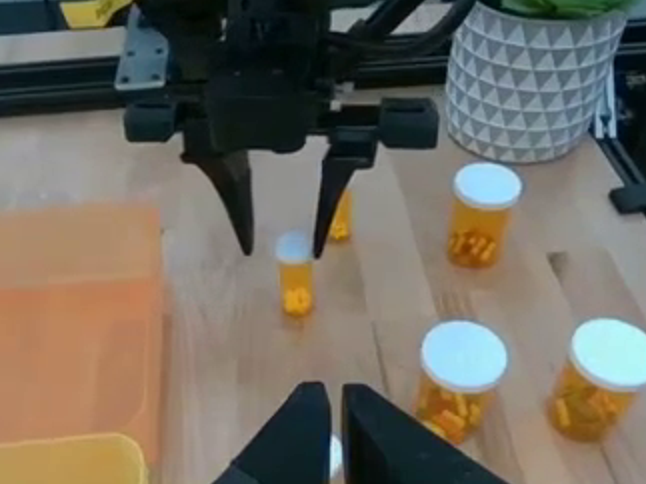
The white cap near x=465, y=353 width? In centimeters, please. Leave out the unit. 4.4
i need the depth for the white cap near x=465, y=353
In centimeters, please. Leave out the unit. 34.7
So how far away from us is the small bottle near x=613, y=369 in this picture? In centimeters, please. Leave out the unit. 33.5
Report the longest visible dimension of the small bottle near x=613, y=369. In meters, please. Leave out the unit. 0.074
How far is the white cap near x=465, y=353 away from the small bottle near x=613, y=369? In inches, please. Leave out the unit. 3.0
